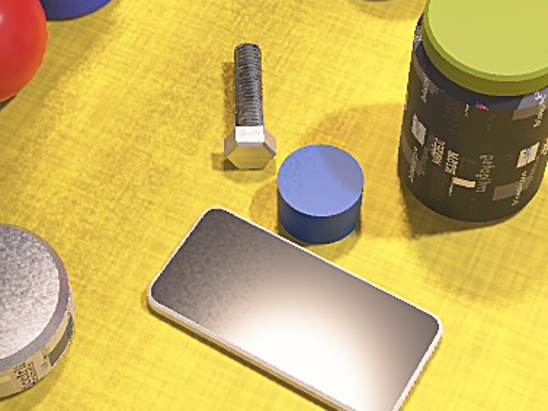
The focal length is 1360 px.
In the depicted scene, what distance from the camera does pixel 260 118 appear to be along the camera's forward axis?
738mm

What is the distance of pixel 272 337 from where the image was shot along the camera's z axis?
676 mm

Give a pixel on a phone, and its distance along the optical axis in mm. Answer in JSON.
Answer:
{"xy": [297, 315], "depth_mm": 683}

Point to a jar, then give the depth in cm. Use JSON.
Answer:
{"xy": [486, 90], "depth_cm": 62.7}

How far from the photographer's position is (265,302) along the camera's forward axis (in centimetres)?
68.7

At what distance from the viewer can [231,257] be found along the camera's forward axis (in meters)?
0.701

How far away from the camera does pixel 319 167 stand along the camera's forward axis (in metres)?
0.707

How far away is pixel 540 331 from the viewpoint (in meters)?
0.687

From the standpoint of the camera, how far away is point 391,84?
2.534 feet

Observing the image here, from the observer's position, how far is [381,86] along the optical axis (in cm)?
77.2
